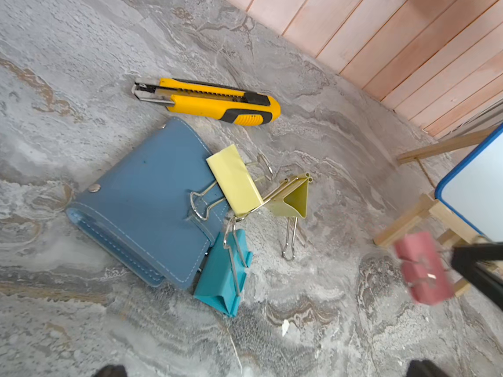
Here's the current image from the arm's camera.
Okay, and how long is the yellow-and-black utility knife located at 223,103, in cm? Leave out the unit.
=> 14.2
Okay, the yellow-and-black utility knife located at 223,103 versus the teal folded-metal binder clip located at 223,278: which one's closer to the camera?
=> teal folded-metal binder clip
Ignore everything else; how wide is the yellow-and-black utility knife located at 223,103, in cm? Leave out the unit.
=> 3.0
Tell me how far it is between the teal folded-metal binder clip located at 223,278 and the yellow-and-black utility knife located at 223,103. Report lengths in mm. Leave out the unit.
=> 152
